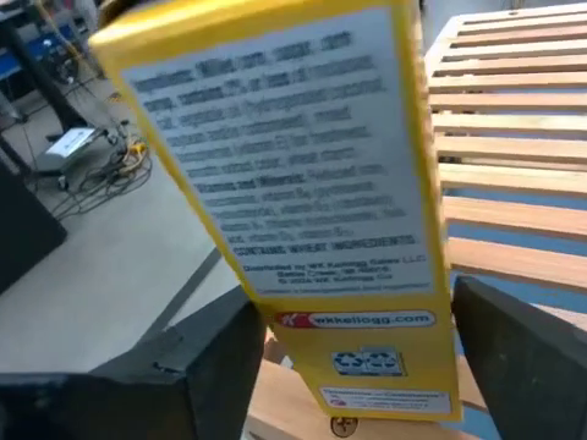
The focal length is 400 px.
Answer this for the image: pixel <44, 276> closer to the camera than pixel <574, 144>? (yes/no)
No.
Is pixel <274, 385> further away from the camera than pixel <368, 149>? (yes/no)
Yes.
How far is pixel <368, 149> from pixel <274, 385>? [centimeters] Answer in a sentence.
They're about 11cm apart.
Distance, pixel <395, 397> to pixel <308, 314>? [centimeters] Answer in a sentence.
It's about 4cm.
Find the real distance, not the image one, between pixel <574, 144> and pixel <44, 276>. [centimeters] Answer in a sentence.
I get 245cm.
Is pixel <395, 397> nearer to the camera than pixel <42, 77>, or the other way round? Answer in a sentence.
Pixel <395, 397> is closer.
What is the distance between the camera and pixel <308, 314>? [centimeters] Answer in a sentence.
The depth is 9cm.
